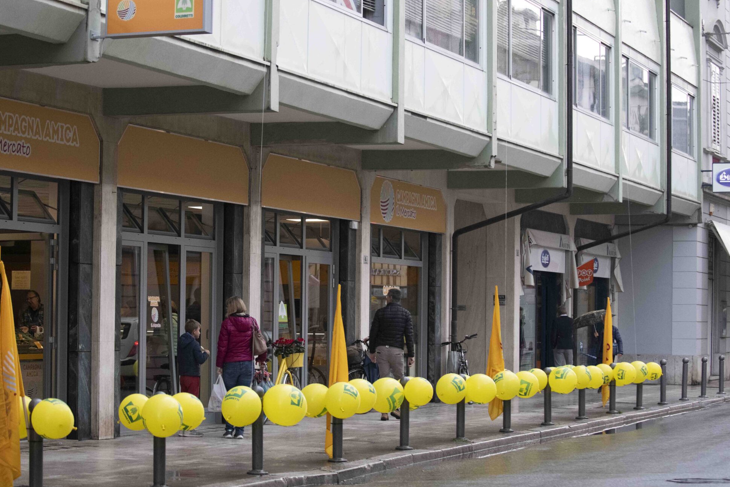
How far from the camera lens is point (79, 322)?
1418 centimetres

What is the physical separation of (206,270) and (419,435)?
12.3 feet

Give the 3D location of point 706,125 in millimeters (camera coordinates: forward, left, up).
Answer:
(32745, -9159, 3159)

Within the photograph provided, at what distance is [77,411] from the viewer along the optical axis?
14.2 m

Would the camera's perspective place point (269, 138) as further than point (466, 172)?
No

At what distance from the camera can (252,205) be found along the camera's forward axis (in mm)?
17015

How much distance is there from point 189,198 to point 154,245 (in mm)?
822

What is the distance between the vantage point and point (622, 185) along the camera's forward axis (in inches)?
1042

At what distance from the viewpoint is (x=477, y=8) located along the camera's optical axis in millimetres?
20053

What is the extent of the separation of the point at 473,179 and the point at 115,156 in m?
9.65

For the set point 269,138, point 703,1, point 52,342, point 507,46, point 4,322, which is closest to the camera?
point 4,322

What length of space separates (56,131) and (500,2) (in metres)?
9.97

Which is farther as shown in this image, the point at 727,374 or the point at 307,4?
the point at 727,374

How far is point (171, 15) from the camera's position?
10954 millimetres

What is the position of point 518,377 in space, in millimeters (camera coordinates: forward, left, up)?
(15635, -1974, -1723)

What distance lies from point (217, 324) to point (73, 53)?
6.39 metres

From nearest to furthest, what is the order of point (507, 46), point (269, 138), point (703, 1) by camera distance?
point (269, 138) → point (507, 46) → point (703, 1)

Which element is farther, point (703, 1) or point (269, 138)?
point (703, 1)

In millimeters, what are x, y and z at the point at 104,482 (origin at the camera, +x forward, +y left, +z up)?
(10670, 2308, -2111)

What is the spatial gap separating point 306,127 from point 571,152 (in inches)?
308

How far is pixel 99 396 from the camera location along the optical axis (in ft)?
47.1

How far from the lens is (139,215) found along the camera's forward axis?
606 inches

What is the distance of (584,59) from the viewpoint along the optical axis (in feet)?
82.2
